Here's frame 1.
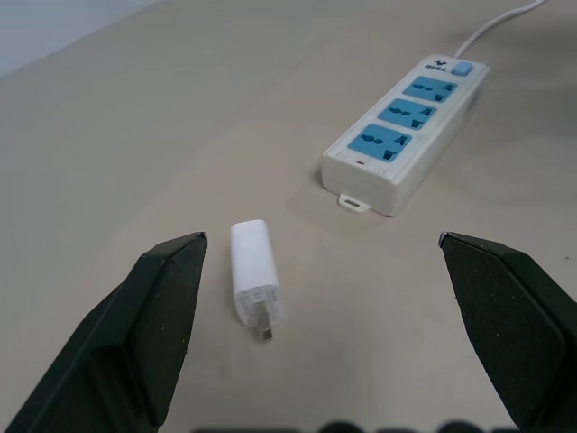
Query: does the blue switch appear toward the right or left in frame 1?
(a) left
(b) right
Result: b
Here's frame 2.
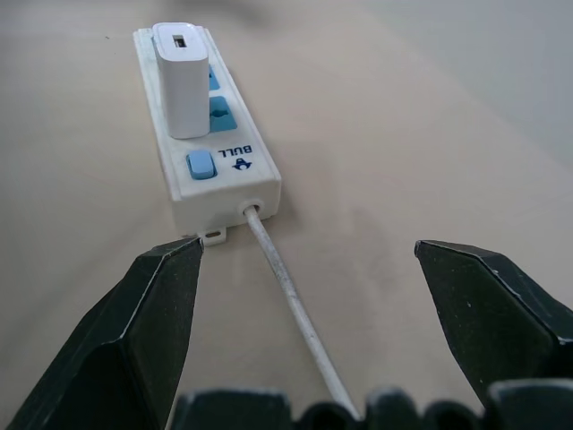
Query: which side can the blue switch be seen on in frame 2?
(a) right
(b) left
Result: b
